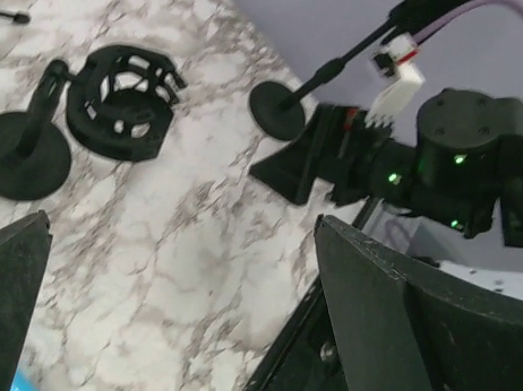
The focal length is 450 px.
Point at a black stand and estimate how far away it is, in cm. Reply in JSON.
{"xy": [19, 150], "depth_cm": 48.7}
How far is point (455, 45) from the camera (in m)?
0.658
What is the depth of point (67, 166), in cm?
52.3
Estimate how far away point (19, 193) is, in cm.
48.5
